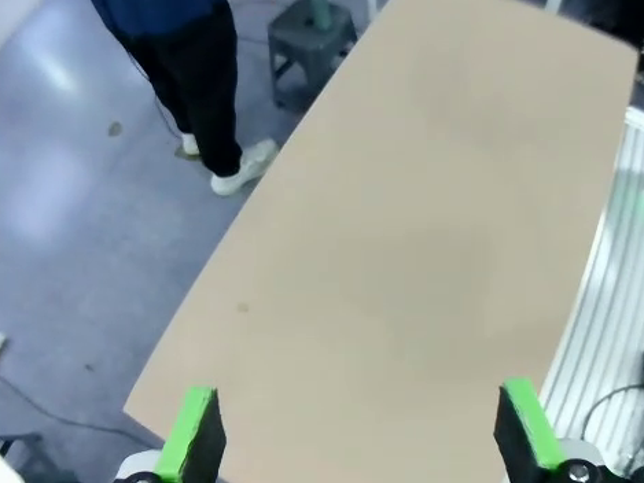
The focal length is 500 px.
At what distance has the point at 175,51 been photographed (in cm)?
122.4

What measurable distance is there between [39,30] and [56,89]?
750 millimetres

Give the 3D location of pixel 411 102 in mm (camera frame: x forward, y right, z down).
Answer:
(958, 175, -279)

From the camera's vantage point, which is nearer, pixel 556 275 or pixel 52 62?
pixel 556 275

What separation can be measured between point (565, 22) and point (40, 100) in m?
2.575

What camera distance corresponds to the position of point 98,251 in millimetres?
1951

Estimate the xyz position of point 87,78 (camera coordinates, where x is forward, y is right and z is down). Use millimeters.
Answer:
(2406, -1280, -881)

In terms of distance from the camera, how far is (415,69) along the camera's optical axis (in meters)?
0.994

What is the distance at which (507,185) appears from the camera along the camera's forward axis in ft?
2.811

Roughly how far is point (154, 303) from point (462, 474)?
1.436 m

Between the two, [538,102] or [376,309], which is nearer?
[376,309]

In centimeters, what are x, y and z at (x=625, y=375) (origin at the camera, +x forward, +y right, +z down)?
(81.6, 58.5, 25.8)

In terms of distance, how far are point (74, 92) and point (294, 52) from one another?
54.77 inches

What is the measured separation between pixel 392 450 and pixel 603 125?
0.753 meters

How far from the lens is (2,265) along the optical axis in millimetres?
2005

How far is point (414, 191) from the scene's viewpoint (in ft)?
2.872

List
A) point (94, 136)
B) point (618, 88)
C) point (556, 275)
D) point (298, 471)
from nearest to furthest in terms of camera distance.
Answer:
point (298, 471)
point (556, 275)
point (618, 88)
point (94, 136)

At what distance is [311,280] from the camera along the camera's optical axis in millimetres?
829

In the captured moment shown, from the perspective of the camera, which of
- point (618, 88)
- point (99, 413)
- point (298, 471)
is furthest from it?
point (99, 413)

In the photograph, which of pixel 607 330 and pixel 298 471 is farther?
pixel 607 330

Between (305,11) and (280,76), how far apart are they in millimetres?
348

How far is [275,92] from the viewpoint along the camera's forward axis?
206.3 centimetres

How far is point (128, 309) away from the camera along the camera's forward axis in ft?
6.004
